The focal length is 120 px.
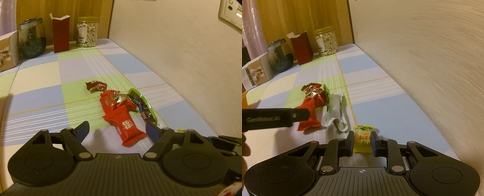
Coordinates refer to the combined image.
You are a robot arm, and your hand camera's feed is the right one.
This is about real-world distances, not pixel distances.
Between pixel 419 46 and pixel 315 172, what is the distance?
0.207 metres

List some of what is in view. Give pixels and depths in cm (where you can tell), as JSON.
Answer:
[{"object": "small yellow packet", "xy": [363, 136], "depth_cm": 13.1}, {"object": "white wrapper", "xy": [336, 112], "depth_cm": 19.6}, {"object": "red packet", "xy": [312, 115]}]

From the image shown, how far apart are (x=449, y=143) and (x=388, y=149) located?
5.32 inches

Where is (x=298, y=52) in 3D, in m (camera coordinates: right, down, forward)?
(-0.292, -0.213, 0.469)

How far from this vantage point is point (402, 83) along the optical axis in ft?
0.866

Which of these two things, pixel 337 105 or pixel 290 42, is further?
pixel 290 42

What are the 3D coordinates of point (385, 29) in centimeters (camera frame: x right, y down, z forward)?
(5.5, -17.1, 26.0)

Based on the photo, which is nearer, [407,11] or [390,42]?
[407,11]

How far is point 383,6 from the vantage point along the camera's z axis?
0.719 ft

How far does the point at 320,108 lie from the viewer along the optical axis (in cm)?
24.2

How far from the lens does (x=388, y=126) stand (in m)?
0.186

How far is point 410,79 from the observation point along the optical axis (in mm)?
226

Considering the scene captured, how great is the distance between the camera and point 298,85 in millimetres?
348

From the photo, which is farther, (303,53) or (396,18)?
(303,53)

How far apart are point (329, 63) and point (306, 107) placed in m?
0.281

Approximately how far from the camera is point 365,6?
316 millimetres

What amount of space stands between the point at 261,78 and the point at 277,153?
48.9 centimetres

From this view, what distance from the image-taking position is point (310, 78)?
372mm
